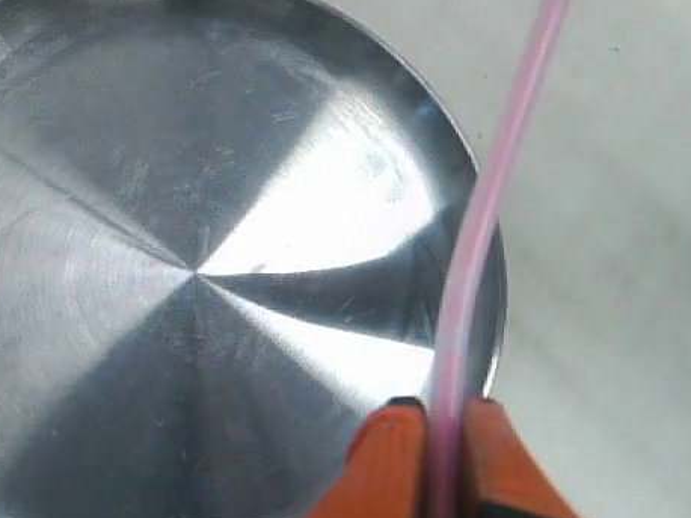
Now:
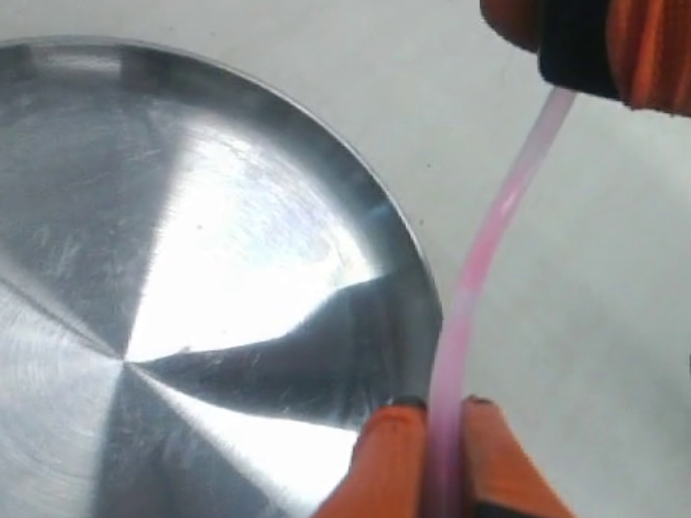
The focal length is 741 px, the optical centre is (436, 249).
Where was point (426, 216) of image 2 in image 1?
[485, 131]
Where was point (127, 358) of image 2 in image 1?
[198, 271]
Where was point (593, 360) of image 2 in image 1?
[663, 273]
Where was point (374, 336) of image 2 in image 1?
[433, 249]
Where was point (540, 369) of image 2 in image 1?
[605, 282]
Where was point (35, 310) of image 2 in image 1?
[113, 225]
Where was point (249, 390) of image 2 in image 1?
[312, 300]
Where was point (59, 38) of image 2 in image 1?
out of view
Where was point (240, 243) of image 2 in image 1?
[299, 161]
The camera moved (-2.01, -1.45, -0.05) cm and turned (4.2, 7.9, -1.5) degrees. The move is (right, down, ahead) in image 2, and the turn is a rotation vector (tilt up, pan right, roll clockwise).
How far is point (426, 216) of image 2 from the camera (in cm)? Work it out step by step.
Match in image 1: (485, 131)
Lens distortion: small
With the camera's turn undone = (485, 131) rotated by (-4.2, -7.9, 1.5) degrees = (385, 186)
Disparity in x = 385 - 426 = -41 px
Pixels from centre = 385 - 436 = -51 px
Depth = (focal length * move right - pixels from centre * move ahead) / disparity = (741 * (-2.01) - (-51) * (-0.05)) / (-41) = (-1489.41 - 2.55) / (-41) = -1491.96 / (-41) = 36.4 cm
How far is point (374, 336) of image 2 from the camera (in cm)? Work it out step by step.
Match in image 1: (433, 249)
Lens distortion: small
With the camera's turn undone = (433, 249) rotated by (-4.2, -7.9, 1.5) degrees = (329, 302)
Disparity in x = 329 - 374 = -45 px
Pixels from centre = 329 - 436 = -107 px
Depth = (focal length * move right - pixels from centre * move ahead) / disparity = (741 * (-2.01) - (-107) * (-0.05)) / (-45) = (-1489.41 - 5.35) / (-45) = -1494.76 / (-45) = 33.2 cm
